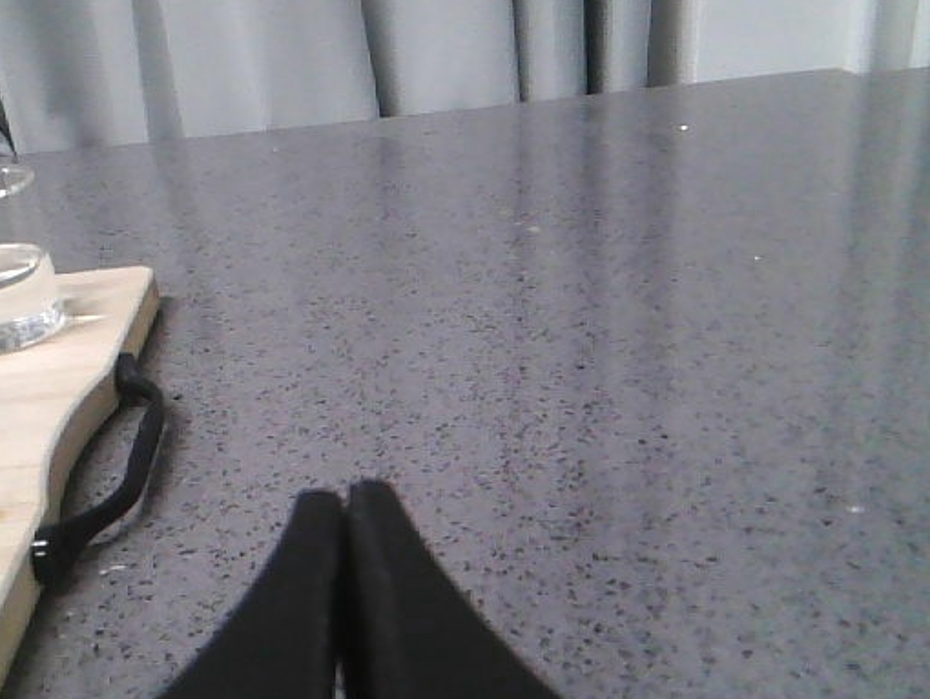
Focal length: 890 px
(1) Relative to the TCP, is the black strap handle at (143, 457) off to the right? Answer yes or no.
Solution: no
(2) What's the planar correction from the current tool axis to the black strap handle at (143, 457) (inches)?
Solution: 2.5in to the left, 2.7in down
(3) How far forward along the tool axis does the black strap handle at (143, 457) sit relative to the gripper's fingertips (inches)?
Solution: about 5.7in
